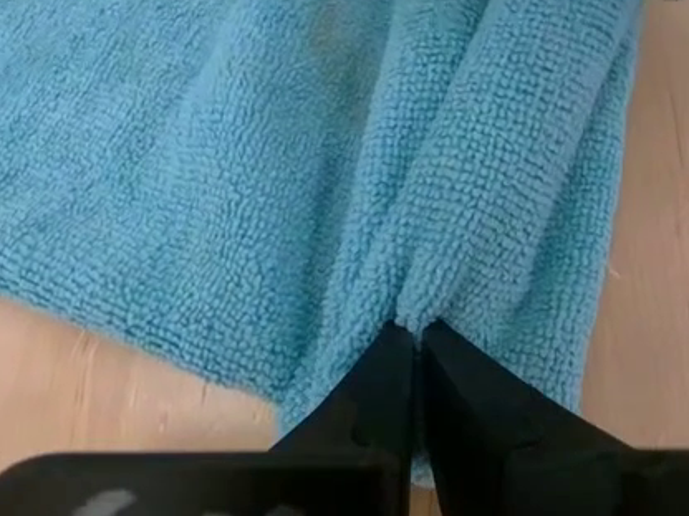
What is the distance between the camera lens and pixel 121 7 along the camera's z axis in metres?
0.134

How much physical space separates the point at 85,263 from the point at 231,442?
4.9 centimetres

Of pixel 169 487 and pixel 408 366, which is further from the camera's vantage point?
pixel 408 366

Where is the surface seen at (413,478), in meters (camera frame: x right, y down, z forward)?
(0.013, 0.042, 0.102)

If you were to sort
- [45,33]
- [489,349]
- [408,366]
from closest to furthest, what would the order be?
[408,366] → [489,349] → [45,33]

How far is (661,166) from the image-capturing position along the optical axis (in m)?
0.114

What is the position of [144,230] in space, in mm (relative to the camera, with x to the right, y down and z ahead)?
(-44, -6, 119)

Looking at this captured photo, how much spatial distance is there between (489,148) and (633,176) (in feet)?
0.126

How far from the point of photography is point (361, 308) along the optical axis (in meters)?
0.104

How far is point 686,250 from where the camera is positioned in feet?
0.361

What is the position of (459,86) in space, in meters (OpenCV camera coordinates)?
(0.023, -0.035, 0.107)

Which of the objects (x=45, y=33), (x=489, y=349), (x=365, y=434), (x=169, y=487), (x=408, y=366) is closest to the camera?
(x=169, y=487)

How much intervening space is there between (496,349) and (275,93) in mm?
73

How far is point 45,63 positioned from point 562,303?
133 mm

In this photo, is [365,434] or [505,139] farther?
[505,139]

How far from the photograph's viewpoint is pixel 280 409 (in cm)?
11.1

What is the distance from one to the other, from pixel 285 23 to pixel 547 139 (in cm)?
6.5

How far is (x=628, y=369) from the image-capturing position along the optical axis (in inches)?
4.20

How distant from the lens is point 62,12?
5.32 inches

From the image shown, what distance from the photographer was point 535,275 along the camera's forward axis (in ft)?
0.353

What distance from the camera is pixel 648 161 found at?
0.376ft

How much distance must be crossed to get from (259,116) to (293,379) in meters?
0.058

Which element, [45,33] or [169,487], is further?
[45,33]
